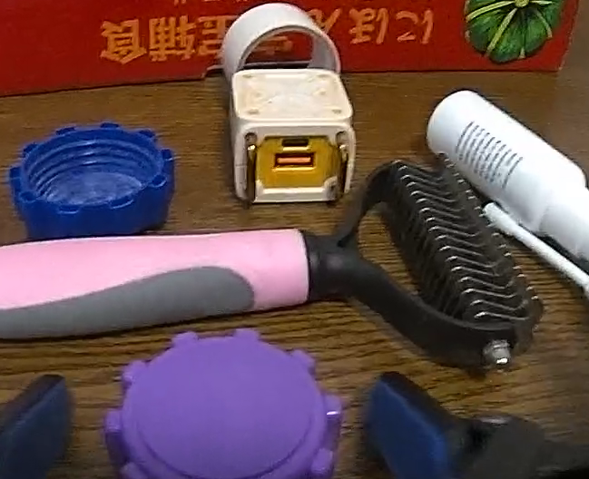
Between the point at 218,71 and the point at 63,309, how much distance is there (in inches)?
6.61

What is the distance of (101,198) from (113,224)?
1.9 cm

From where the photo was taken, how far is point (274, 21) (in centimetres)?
25.7

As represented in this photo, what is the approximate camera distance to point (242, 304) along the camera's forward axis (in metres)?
0.18

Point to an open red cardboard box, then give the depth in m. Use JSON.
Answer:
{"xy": [66, 5], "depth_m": 0.265}

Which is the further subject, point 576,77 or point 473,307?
point 576,77

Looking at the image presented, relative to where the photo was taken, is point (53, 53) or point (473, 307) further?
point (53, 53)

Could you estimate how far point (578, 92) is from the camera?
1.071ft

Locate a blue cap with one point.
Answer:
(94, 182)

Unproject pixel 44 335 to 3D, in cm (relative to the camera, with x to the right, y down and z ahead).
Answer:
(-6.7, 2.6, 17.4)

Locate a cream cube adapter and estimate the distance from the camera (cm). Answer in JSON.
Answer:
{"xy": [293, 148], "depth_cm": 22.3}

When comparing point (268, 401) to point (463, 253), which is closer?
point (268, 401)

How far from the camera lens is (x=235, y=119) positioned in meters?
0.22

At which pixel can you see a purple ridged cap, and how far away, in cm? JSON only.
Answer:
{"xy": [220, 447], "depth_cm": 13.8}

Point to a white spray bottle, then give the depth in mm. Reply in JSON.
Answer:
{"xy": [525, 187], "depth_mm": 218}

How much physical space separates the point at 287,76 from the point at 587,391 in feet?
0.49

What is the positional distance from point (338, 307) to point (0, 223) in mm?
119

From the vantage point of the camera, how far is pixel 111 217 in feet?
0.65

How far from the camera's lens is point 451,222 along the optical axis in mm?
201

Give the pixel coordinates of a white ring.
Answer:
(283, 37)

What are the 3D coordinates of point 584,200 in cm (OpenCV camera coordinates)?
(9.6, -1.2, 20.9)

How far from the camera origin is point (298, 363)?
159mm

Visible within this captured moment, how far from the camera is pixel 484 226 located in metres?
0.20
